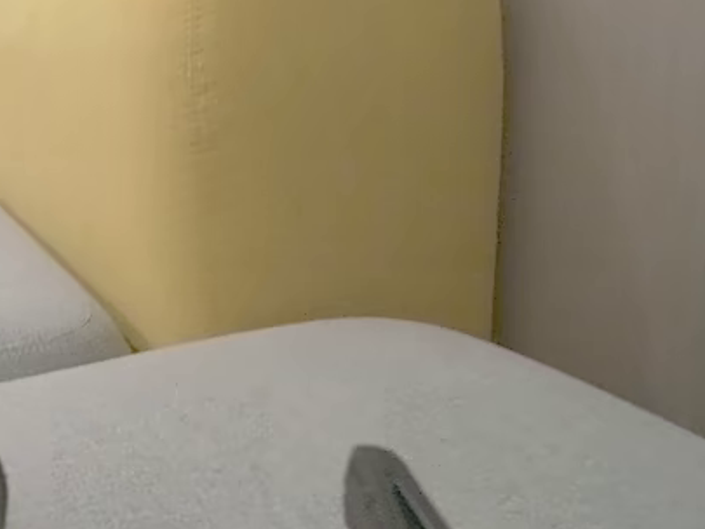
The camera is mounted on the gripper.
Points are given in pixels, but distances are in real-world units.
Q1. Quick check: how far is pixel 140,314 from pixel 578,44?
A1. 42.4cm

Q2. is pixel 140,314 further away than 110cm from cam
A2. No

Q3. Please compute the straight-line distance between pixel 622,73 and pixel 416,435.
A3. 41.3cm

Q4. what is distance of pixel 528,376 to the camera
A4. 50.7cm

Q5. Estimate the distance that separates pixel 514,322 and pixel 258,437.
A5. 49.3cm

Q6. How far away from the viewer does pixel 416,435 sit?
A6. 41.3cm

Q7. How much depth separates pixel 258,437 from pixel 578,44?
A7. 34.8cm

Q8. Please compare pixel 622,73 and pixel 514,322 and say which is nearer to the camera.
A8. Pixel 622,73

